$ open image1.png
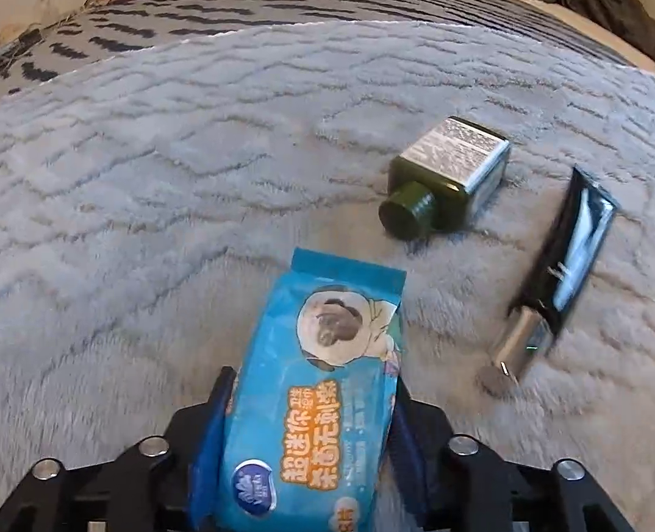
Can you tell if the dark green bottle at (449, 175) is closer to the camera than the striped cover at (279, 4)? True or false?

true

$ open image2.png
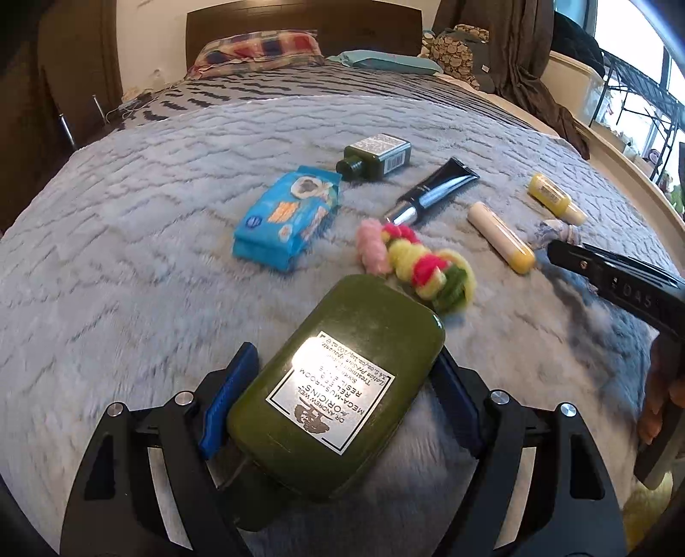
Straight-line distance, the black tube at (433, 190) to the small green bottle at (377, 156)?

5.7 centimetres

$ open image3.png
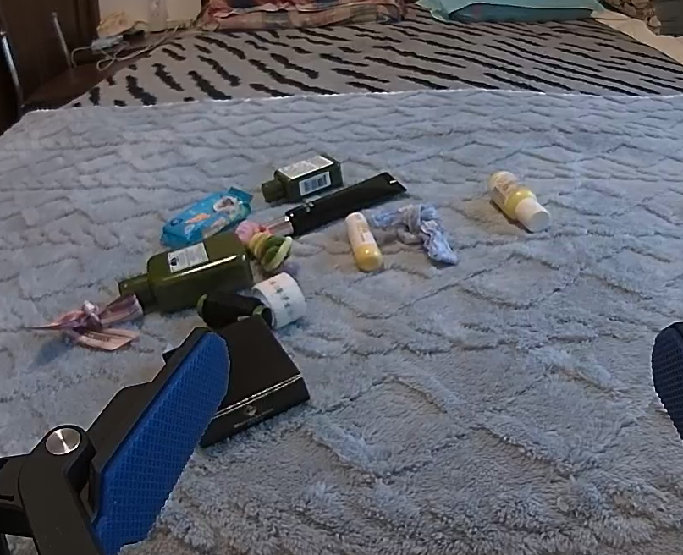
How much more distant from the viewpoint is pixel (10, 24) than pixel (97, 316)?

93.9 centimetres

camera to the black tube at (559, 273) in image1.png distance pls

12.6 centimetres

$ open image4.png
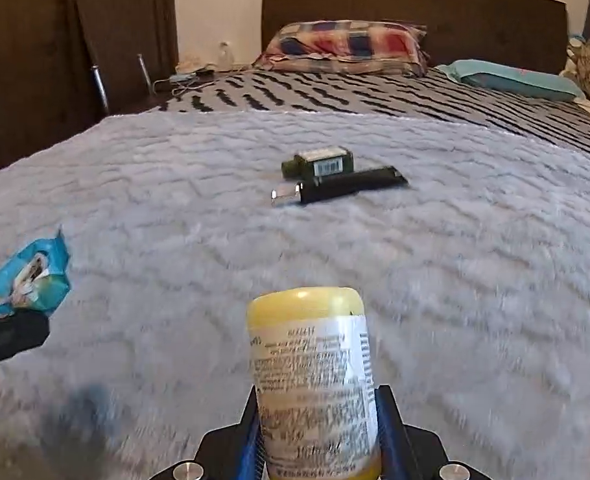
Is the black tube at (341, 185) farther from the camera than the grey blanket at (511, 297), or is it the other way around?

the black tube

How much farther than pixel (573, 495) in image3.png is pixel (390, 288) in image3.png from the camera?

15.2 centimetres

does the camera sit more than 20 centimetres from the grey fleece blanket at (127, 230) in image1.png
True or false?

false

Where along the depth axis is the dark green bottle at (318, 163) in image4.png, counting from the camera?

44.9 centimetres

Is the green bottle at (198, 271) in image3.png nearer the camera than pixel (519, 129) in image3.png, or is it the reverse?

the green bottle at (198, 271) in image3.png

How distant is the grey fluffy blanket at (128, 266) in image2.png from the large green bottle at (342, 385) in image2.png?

16.5 centimetres

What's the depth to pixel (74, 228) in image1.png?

15.7 centimetres

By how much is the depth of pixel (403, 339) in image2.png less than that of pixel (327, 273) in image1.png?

3.5 centimetres

